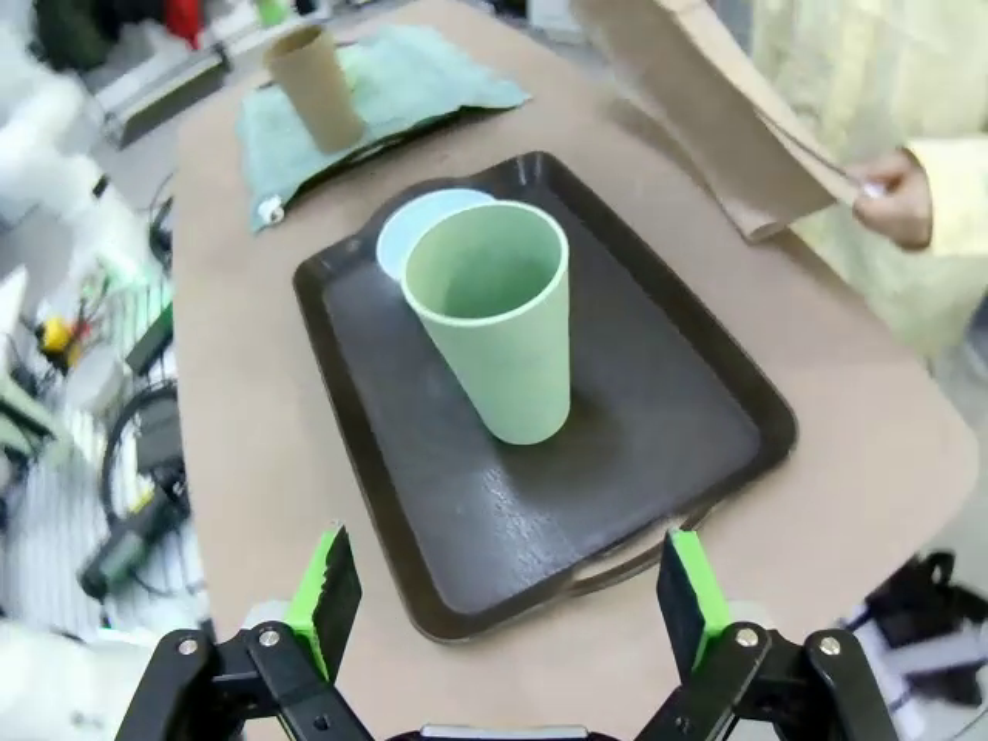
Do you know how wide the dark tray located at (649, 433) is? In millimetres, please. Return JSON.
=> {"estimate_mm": 287}
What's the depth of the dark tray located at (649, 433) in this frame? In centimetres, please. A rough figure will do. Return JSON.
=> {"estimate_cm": 38}
